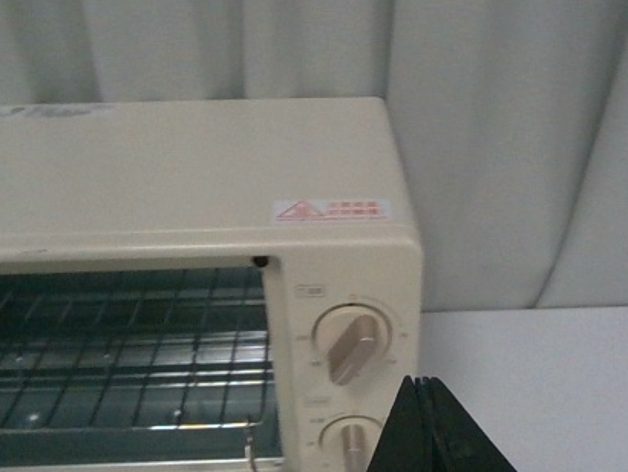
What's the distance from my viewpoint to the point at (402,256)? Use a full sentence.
The camera sees the point at (402,256) at a depth of 26.6 cm.
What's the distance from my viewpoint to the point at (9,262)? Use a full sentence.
The camera sees the point at (9,262) at a depth of 26.9 cm.
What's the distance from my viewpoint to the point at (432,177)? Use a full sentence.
The camera sees the point at (432,177) at a depth of 46.2 cm.
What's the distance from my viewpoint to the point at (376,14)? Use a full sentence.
The camera sees the point at (376,14) at a depth of 40.4 cm.
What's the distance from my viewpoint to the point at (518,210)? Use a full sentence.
The camera sees the point at (518,210) at a depth of 48.0 cm.
